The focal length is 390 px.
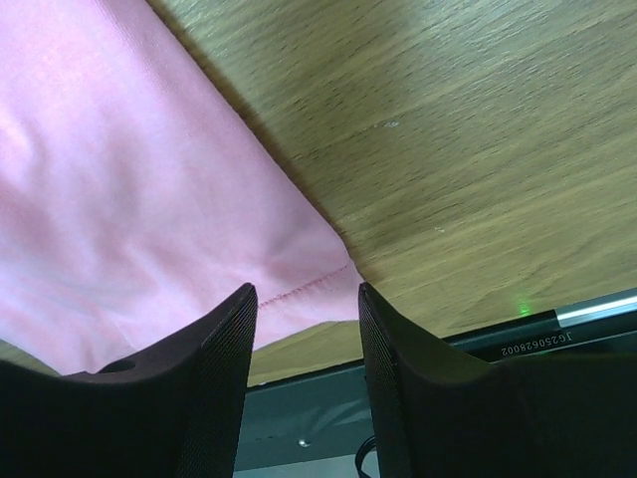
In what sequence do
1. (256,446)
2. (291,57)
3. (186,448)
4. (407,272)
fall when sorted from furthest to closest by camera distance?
(256,446) > (407,272) > (291,57) > (186,448)

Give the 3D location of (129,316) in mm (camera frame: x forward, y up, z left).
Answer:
(192, -37, 95)

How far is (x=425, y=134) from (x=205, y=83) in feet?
0.23

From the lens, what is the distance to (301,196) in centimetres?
14.3

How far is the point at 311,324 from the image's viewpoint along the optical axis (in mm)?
178

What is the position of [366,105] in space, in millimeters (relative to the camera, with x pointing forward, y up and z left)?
(118, 41, -14)

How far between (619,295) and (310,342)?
0.490 feet

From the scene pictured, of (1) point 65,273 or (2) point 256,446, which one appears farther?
(2) point 256,446

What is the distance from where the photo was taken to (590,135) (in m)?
0.12

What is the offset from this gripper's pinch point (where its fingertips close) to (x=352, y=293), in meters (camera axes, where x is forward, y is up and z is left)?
(0.018, -0.003, -0.020)

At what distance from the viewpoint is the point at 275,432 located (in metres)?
0.30

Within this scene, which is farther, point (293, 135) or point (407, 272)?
point (407, 272)

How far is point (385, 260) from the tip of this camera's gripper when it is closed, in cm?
3.8

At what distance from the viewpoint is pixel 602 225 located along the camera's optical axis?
0.15 meters

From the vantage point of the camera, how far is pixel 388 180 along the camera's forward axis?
0.14 metres

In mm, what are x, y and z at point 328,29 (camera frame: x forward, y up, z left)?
(104, 57, -2)

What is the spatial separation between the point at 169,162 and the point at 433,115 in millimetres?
89

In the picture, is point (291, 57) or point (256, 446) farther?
point (256, 446)

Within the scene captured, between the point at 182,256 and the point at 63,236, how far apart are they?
0.158ft

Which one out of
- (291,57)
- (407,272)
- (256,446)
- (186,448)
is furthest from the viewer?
(256,446)

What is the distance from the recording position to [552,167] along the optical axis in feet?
0.43

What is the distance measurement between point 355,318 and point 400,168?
0.07 m

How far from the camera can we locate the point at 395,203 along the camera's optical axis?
0.14m

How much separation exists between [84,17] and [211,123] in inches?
1.66

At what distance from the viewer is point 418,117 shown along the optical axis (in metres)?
0.12

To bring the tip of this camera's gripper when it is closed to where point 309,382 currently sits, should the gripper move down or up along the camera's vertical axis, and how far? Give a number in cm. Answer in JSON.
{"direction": "down", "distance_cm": 6.9}

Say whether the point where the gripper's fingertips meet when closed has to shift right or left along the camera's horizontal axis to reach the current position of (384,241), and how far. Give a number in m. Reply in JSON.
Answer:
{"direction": "right", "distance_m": 0.031}
